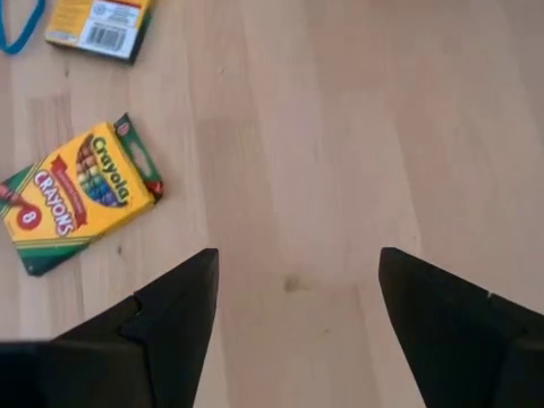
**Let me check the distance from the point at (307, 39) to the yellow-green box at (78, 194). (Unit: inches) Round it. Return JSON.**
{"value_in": 8}

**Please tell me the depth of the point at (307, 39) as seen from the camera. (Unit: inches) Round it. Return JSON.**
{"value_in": 11}

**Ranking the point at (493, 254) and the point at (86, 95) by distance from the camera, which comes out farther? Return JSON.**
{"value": "point at (86, 95)"}

